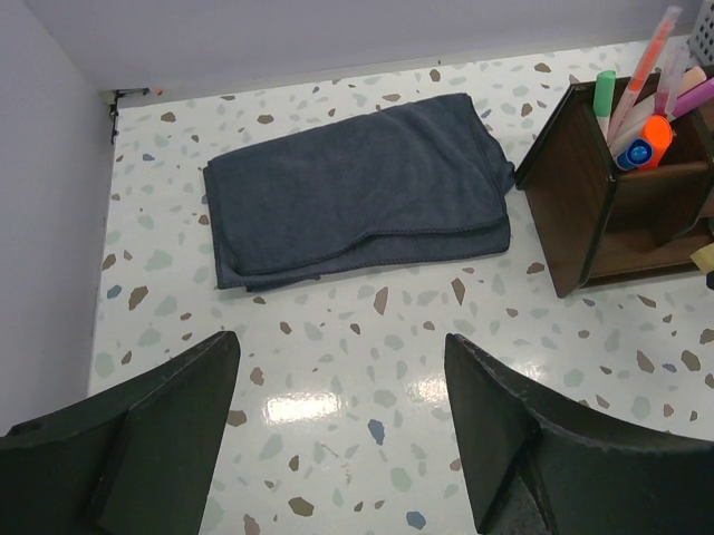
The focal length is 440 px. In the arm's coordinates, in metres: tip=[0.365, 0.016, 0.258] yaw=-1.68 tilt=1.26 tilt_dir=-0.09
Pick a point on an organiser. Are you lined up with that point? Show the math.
Organiser: at (596, 231)
Going straight down, the gripper lands at: (368, 414)
Error right in the picture ≈ 0.178 m
Error up in the picture ≈ 0.121 m
Picture right, in the arm's axes = (cos(yaw), sin(yaw)) = (cos(-1.68), sin(-1.68)) = (-0.109, -0.994)
Picture up, in the arm's axes = (-sin(yaw), cos(yaw)) = (0.994, -0.109)
Move = error right * picture right + error up * picture up = 0.178 * (-0.109, -0.994) + 0.121 * (0.994, -0.109) = (0.101, -0.190) m
New position = tip + move = (0.365, 0.016) + (0.101, -0.190) = (0.466, -0.174) m
Length of the move = sqrt(0.101^2 + (-0.190)^2) = 0.215 m
Lined up (within 0.02 m)? 0.215 >= 0.02, so no
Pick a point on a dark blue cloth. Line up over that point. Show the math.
Dark blue cloth: at (399, 184)
Going straight down, the gripper lands at: (368, 414)
Error right in the picture ≈ 0.035 m
Error up in the picture ≈ 0.222 m
Picture right, in the arm's axes = (cos(yaw), sin(yaw)) = (cos(-1.68), sin(-1.68)) = (-0.109, -0.994)
Picture up, in the arm's axes = (-sin(yaw), cos(yaw)) = (0.994, -0.109)
Move = error right * picture right + error up * picture up = 0.035 * (-0.109, -0.994) + 0.222 * (0.994, -0.109) = (0.217, -0.059) m
New position = tip + move = (0.365, 0.016) + (0.217, -0.059) = (0.582, -0.043) m
Length of the move = sqrt(0.217^2 + (-0.059)^2) = 0.225 m
Lined up already (within 0.02 m)? 0.225 >= 0.02, so no
